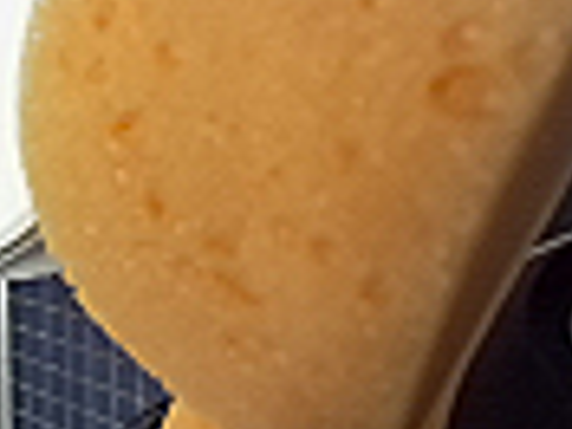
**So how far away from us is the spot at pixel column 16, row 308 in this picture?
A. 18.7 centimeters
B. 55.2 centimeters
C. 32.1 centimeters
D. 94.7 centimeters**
D

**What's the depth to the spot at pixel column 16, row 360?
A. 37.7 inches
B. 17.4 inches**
A

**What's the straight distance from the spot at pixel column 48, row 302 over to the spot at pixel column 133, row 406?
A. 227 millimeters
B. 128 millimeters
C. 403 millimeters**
A

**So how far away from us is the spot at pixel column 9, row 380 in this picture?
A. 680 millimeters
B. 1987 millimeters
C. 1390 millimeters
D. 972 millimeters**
D

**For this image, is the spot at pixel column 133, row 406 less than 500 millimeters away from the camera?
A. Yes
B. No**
B

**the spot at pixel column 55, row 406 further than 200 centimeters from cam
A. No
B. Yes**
A

